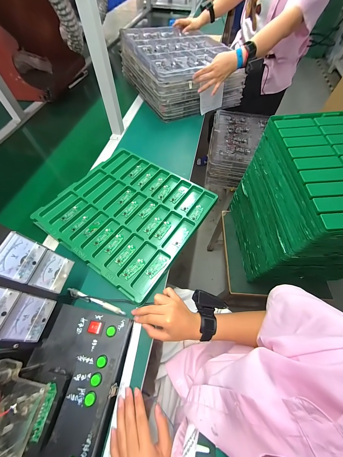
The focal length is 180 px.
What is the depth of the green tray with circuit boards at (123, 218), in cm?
50.8
